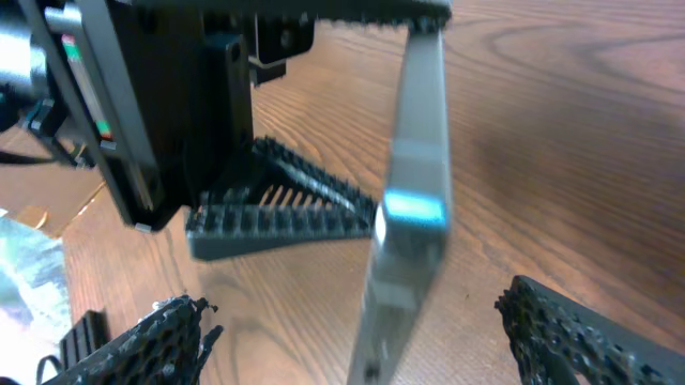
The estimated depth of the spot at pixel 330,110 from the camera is 52.0 cm.
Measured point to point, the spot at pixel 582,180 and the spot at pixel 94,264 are 73.1 cm apart.
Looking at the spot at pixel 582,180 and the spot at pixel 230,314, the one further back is the spot at pixel 230,314.
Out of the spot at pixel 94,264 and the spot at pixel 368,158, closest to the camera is the spot at pixel 368,158.
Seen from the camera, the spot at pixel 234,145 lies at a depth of 15.9 cm.
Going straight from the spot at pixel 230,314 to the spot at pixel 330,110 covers 31.0 cm.
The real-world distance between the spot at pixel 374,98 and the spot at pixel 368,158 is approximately 10.6 cm.
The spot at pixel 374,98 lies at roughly 48.5 cm from the camera.
